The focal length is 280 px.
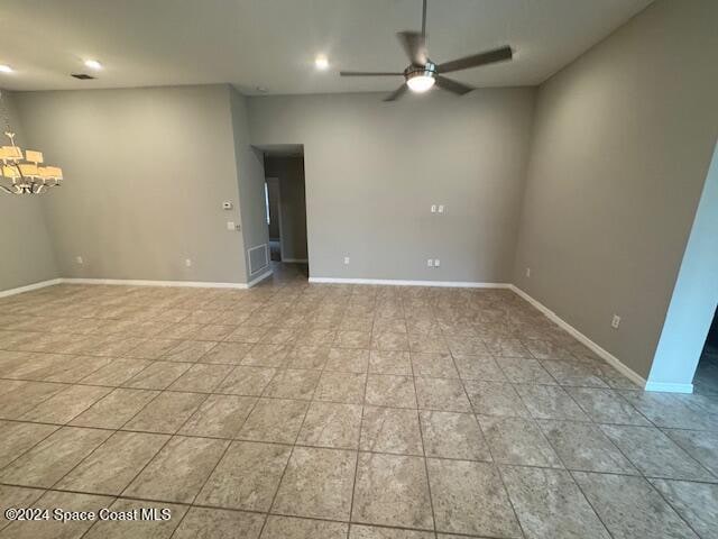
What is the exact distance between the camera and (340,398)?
2.24 meters

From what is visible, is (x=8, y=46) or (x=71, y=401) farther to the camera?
(x=8, y=46)

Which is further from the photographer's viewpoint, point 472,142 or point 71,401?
point 472,142

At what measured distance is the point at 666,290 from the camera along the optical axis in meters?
2.19

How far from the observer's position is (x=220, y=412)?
2084 mm

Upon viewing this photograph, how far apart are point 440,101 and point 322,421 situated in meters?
4.74

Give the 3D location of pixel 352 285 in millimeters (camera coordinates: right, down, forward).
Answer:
(-114, 301, 5102)

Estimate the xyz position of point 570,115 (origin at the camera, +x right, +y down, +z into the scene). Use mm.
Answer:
(2659, -1939, 3465)

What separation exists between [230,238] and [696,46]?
5.54 m

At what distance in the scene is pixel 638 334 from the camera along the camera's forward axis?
2428 mm

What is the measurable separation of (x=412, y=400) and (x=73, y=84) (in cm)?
651

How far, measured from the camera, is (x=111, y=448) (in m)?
1.78

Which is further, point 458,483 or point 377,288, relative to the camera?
point 377,288

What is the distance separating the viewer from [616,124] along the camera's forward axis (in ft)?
8.95

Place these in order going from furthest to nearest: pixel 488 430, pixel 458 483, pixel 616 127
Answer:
pixel 616 127, pixel 488 430, pixel 458 483

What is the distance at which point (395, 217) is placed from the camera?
16.0 feet

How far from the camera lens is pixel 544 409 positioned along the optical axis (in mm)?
2137

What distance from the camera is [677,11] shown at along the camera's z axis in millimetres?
2143

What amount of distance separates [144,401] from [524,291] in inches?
198

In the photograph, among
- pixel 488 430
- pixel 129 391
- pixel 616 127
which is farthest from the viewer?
pixel 616 127

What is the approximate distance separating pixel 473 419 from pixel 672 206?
2.27 metres

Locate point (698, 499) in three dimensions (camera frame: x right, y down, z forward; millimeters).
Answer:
(1828, 1236, 1484)

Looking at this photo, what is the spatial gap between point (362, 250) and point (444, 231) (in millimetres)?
1488
